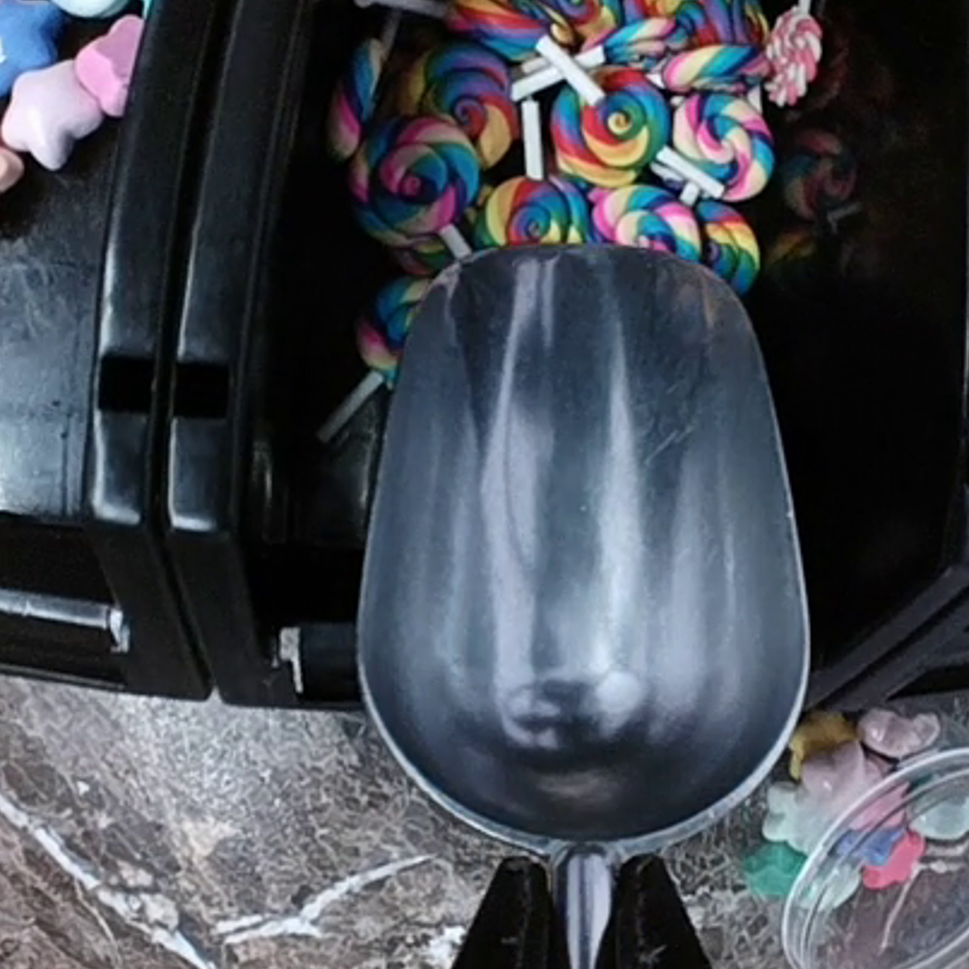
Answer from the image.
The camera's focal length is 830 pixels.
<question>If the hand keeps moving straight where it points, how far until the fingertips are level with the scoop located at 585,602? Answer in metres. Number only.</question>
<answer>0.028</answer>
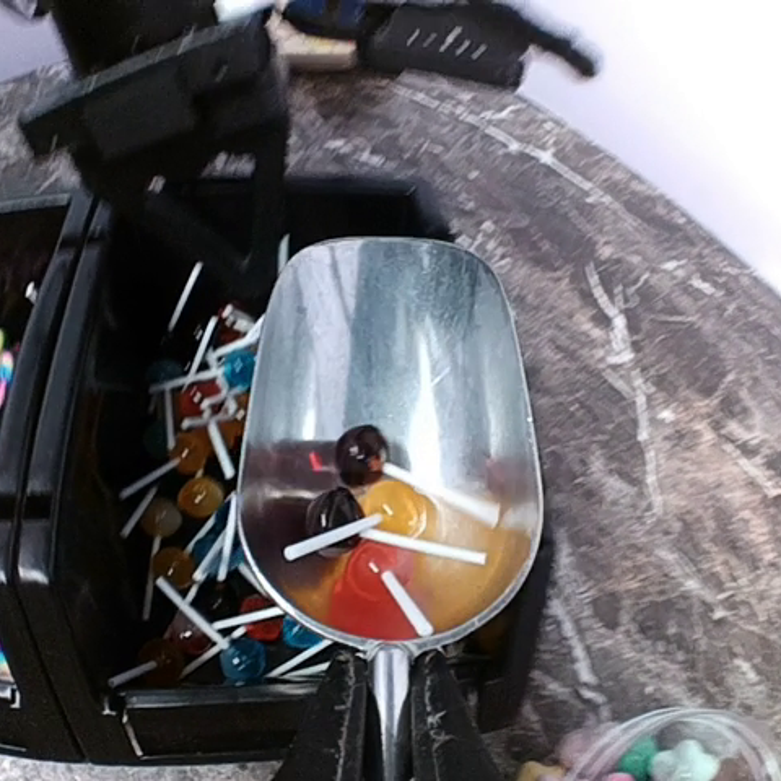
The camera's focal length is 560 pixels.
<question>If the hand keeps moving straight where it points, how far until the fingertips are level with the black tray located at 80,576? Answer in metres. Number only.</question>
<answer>0.021</answer>
